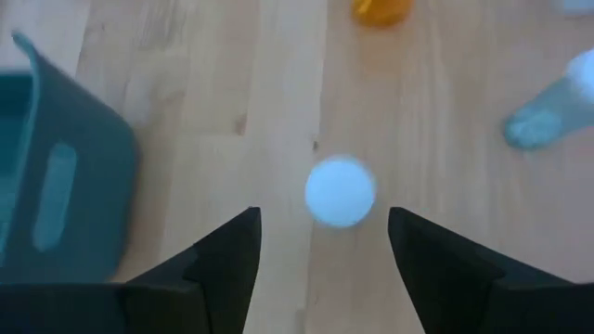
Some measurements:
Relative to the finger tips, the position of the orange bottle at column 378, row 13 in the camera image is higher.
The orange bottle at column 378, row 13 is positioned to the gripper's right.
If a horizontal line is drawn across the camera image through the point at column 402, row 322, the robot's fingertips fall above it.
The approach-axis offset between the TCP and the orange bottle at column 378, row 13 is 10.3 cm.
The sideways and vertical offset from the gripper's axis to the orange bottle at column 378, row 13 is 3.6 cm right and 8.2 cm up.
